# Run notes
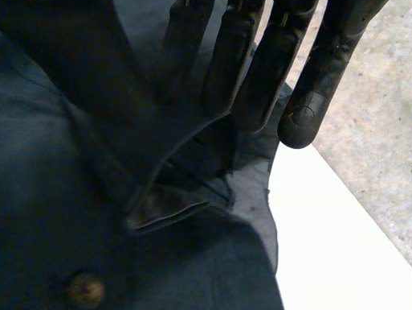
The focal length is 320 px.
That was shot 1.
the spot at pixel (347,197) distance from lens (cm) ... 54
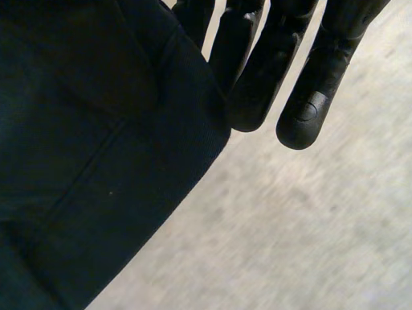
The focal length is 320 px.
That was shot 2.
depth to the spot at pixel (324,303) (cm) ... 69
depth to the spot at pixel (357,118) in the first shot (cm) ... 55
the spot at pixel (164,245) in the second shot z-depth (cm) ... 76
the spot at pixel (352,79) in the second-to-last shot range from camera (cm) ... 55
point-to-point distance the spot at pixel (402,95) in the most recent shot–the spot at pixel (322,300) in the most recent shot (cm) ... 49
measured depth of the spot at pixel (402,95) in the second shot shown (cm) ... 71
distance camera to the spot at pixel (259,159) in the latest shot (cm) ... 76
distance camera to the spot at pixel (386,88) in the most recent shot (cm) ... 72
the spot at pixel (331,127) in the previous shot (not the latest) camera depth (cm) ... 58
